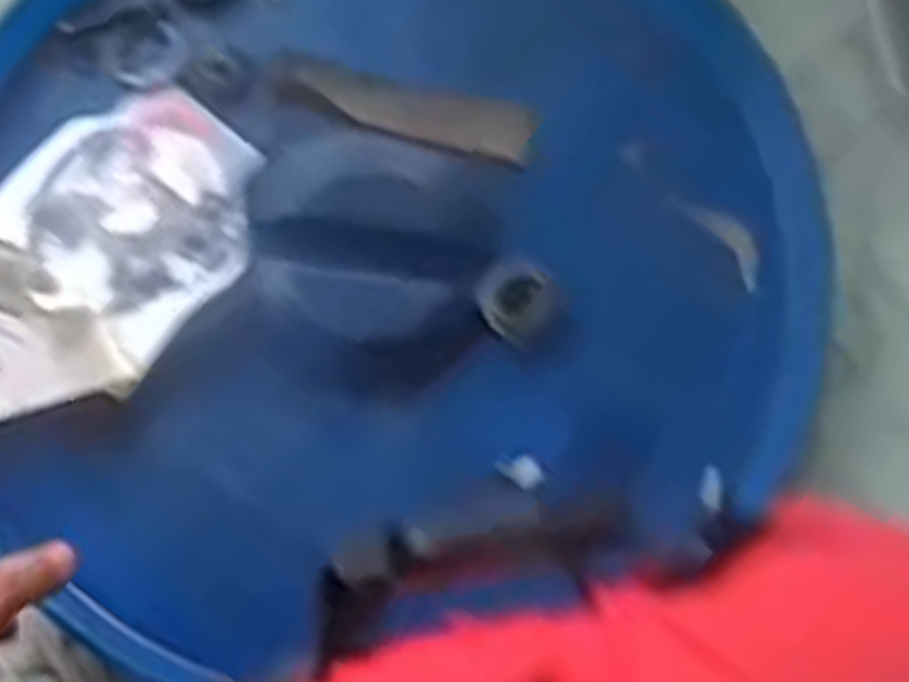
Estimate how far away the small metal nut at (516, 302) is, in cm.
71.3
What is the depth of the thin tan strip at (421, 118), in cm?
74.9
